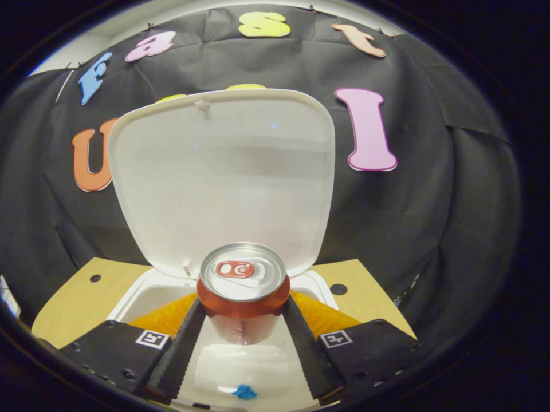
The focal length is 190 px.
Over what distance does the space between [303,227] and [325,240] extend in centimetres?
43.8

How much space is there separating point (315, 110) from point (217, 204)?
0.377 feet

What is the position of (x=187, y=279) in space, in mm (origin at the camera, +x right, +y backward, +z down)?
(-93, -169, 92)

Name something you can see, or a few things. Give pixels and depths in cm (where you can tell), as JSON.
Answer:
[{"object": "small blue scrap", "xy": [244, 392]}, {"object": "pop can", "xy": [243, 292], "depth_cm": 9.7}]

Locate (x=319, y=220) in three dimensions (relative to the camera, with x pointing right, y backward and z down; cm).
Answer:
(4.1, -16.1, 1.4)

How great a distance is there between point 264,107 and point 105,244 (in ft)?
2.689

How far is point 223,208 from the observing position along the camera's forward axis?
146 millimetres

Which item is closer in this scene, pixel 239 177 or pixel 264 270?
pixel 264 270

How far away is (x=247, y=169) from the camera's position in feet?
0.441

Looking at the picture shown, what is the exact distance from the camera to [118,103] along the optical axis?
0.358 metres

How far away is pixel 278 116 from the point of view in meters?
0.118

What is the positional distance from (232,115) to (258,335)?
7.64 inches

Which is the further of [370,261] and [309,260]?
[370,261]

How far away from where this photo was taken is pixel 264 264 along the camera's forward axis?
116 mm

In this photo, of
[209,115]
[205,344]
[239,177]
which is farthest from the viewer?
[205,344]

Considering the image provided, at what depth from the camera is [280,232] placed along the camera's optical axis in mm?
163

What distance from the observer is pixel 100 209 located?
447mm

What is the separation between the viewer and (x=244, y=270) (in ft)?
0.358
